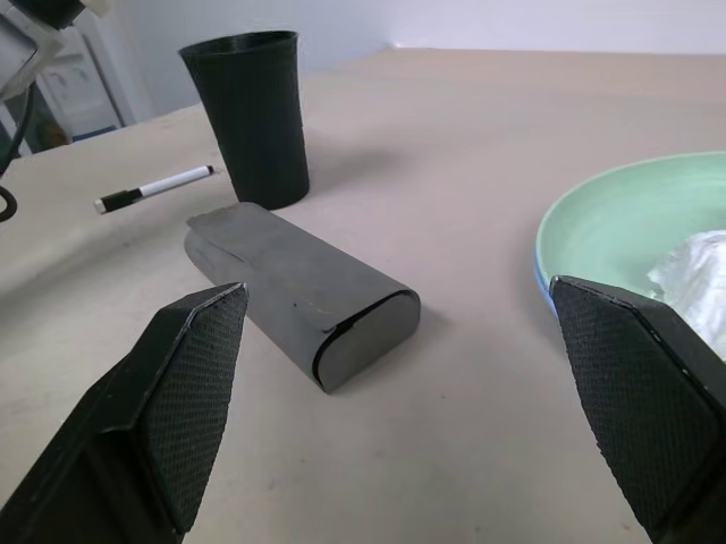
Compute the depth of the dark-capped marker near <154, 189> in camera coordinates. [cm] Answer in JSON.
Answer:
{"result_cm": 41.5}
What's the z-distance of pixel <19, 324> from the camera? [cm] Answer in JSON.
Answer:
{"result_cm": 28.0}
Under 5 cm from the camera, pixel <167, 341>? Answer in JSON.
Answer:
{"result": false}
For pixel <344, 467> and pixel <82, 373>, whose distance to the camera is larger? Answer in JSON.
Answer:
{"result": "pixel <82, 373>"}
